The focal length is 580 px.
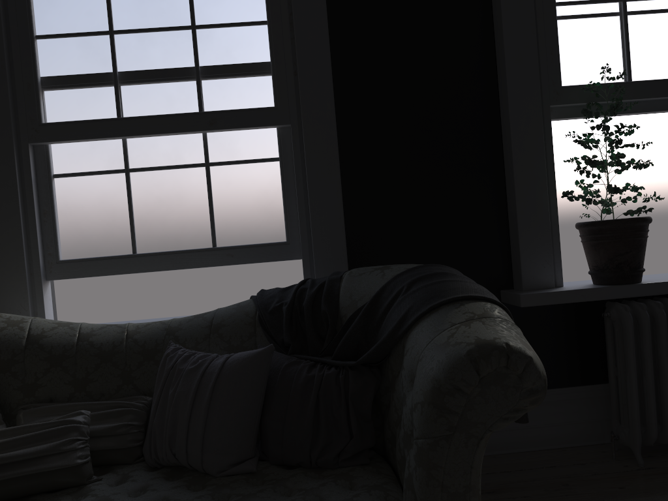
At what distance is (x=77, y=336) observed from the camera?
2.56 metres

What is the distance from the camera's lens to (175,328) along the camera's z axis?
259cm

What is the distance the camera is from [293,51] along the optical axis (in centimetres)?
308

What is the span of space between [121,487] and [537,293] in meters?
2.12

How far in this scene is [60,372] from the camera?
2.45m

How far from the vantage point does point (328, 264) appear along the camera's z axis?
10.1ft

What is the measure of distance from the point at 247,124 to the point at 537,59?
1589mm

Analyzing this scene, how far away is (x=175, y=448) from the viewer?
6.98ft

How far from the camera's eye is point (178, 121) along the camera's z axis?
3039mm

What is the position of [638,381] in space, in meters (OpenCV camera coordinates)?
(1.59, 0.63, 3.02)

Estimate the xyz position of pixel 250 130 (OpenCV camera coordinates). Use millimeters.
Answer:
(-452, -716, 3140)

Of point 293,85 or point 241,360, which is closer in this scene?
point 241,360

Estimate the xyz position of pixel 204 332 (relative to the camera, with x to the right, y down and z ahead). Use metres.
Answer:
(-0.57, 0.31, 2.55)

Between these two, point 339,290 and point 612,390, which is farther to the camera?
point 612,390

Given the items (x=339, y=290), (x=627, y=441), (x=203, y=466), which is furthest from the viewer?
(x=627, y=441)

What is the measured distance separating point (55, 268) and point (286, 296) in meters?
1.37

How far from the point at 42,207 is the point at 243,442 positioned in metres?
1.82

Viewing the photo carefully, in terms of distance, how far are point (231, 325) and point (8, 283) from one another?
4.31 ft

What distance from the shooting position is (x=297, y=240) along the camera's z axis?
3.14 metres

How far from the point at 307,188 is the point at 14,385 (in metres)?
1.64

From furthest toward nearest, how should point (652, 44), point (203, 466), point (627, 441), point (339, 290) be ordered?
1. point (652, 44)
2. point (627, 441)
3. point (339, 290)
4. point (203, 466)

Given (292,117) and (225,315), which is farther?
(292,117)

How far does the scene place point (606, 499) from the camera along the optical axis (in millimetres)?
2602
